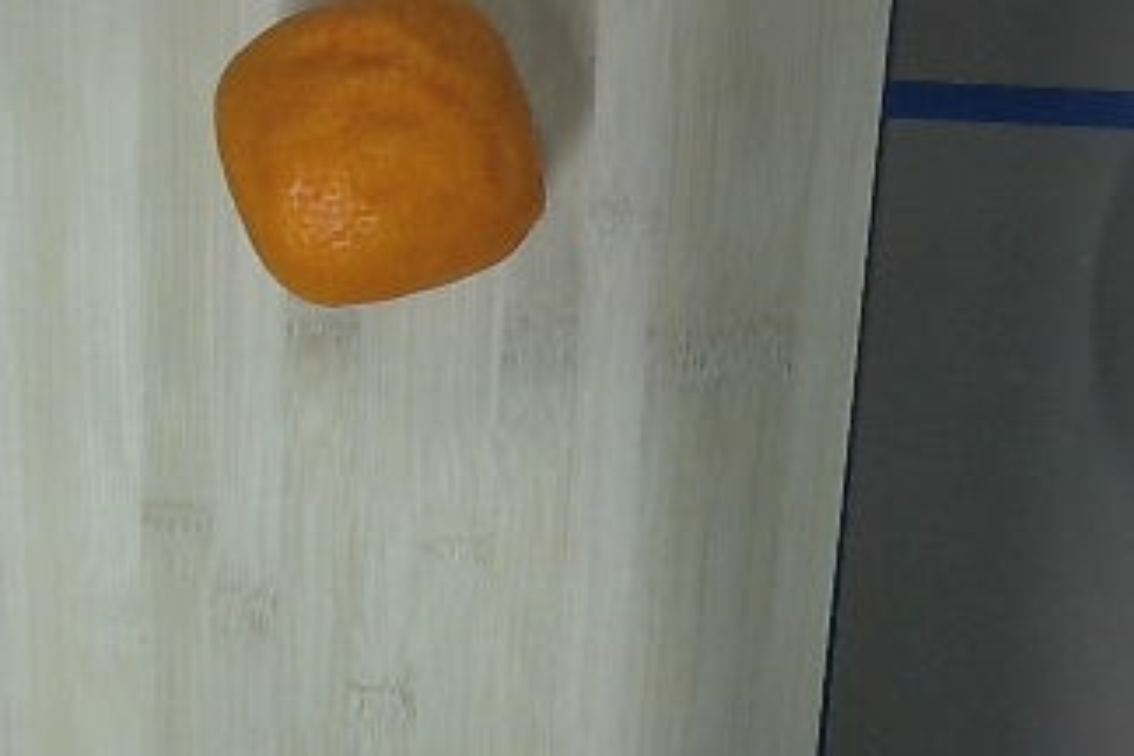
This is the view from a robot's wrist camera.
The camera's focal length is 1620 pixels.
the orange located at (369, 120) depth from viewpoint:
35 centimetres.
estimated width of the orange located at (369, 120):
7 centimetres.
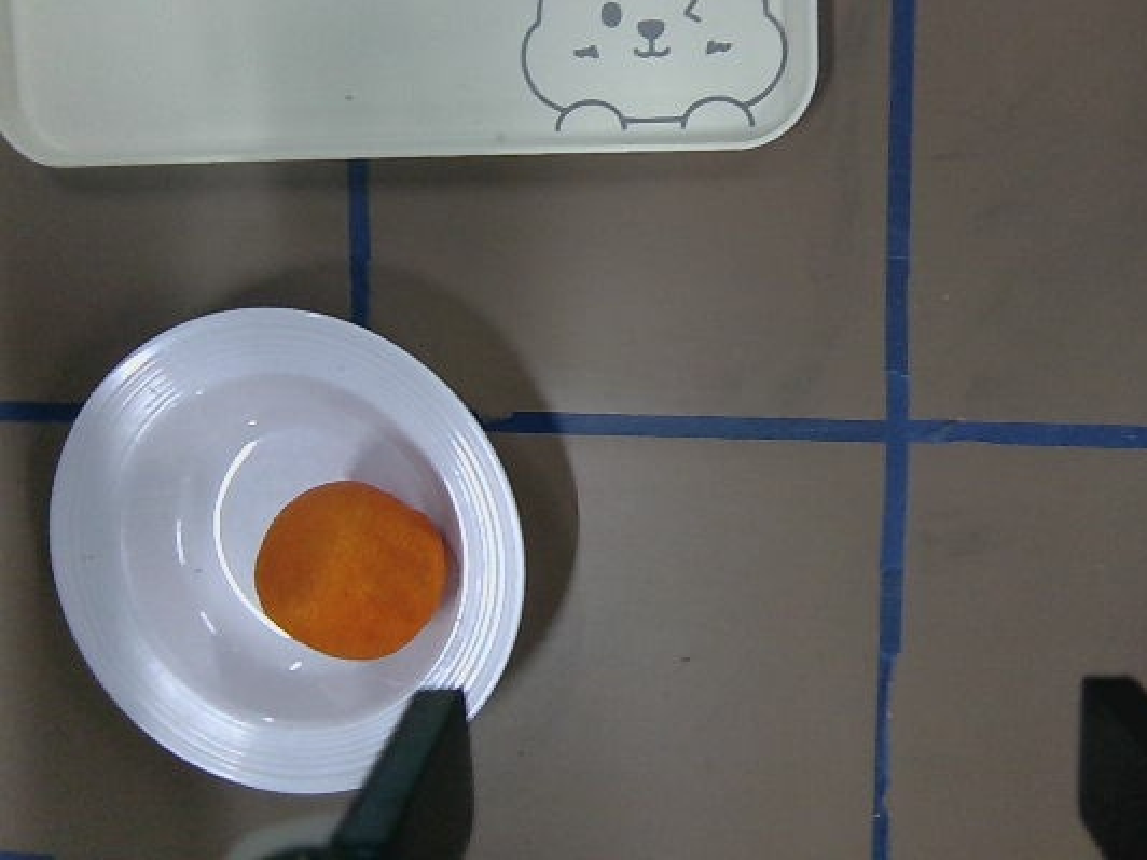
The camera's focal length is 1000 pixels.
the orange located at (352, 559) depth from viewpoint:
44 centimetres.
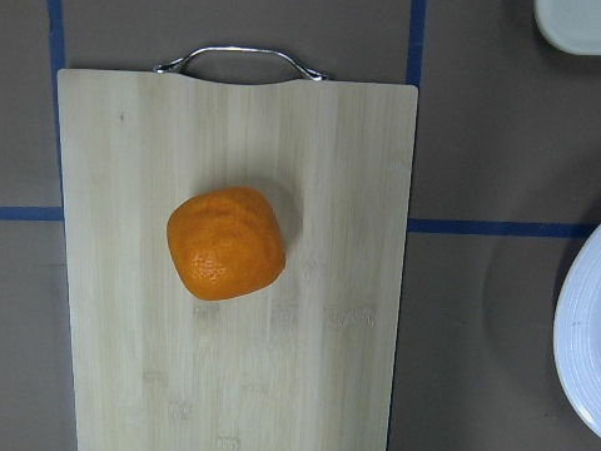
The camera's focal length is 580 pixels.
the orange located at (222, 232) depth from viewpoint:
35 centimetres.
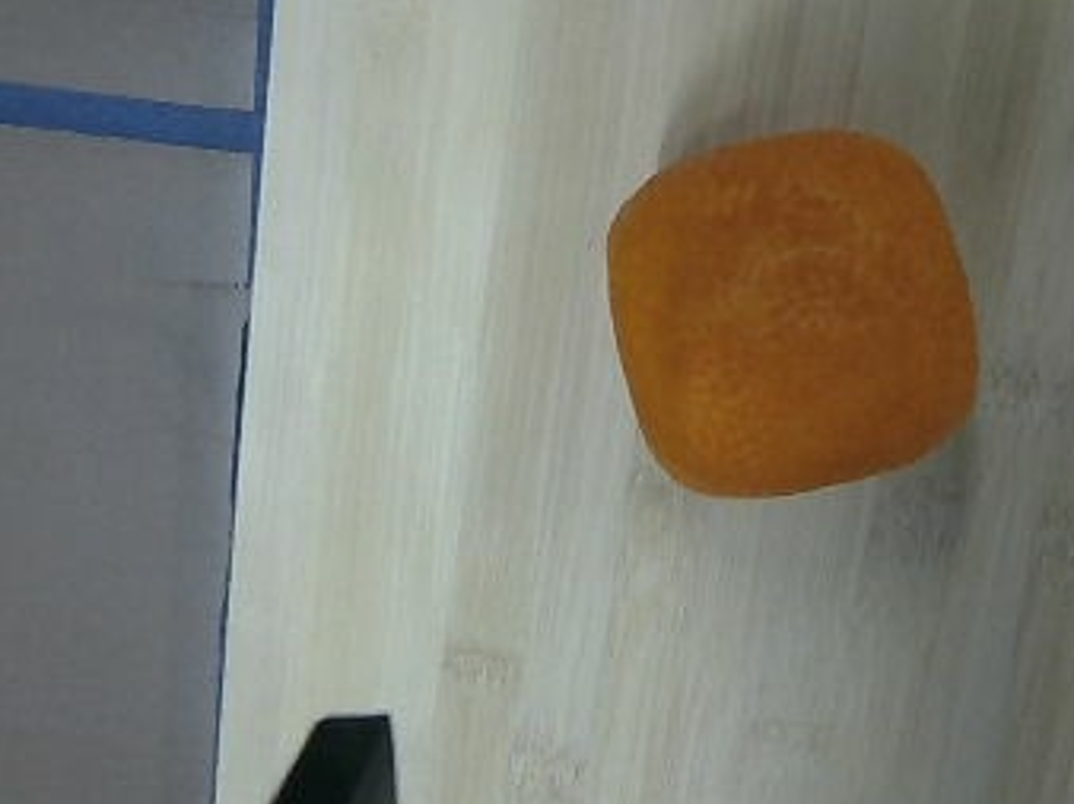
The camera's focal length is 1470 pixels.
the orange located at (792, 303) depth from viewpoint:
26 centimetres.
